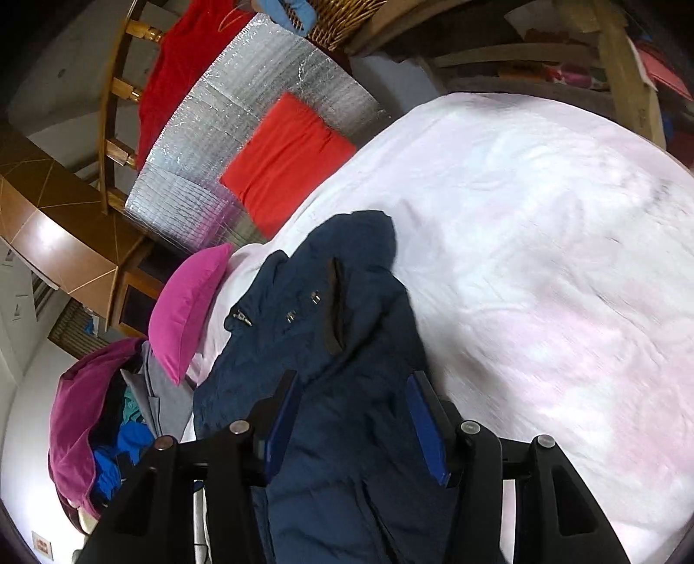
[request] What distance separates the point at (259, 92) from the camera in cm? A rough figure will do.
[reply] Somewhere near 64 cm.
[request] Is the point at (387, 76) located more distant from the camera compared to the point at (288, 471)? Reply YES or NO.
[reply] YES.
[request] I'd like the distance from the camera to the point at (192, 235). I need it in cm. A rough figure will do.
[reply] Looks like 94 cm.
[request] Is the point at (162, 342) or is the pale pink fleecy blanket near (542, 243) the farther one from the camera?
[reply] The point at (162, 342), it's more distant.
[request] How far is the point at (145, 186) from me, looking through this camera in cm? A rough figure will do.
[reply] Roughly 73 cm.
